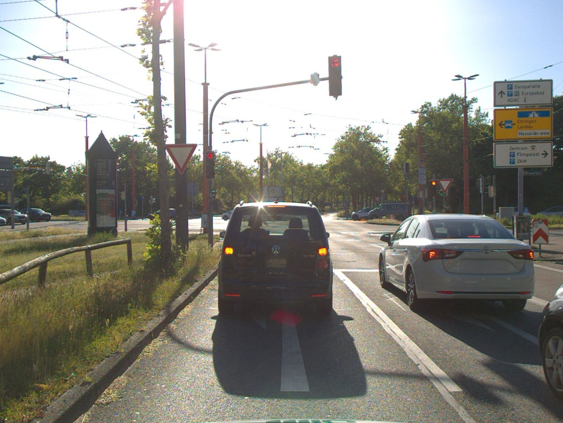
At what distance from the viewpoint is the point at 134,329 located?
652 centimetres

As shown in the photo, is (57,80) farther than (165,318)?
Yes

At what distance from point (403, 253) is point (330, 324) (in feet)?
8.31

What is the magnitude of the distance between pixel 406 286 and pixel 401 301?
0.28 metres

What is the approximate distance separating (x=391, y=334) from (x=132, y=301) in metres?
3.66

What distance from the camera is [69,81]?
21712mm

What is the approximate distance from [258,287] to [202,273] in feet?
14.8

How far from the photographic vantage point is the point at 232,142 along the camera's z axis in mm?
33120

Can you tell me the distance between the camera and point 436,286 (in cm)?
826

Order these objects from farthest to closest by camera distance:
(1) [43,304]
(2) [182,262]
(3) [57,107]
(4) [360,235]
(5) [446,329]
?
(4) [360,235], (3) [57,107], (2) [182,262], (5) [446,329], (1) [43,304]

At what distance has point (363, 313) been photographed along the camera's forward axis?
28.1 feet

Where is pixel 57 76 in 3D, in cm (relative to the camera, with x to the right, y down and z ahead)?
(-832, -478, 2109)

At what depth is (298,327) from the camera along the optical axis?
297 inches

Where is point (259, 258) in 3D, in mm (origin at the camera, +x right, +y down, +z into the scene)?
(-301, 610, 7745)

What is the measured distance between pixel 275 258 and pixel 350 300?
2.30m

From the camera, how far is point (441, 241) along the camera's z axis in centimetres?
841

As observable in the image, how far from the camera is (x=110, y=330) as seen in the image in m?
6.53

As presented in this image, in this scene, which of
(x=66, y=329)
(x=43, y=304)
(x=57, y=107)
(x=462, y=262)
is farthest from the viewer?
(x=57, y=107)

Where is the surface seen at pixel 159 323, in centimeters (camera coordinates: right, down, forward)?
(-153, 133, 714)

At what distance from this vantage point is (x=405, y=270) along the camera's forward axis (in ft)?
32.0

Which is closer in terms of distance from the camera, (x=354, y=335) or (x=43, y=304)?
(x=43, y=304)

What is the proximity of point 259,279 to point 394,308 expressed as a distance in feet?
7.84

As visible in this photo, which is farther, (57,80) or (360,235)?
(360,235)
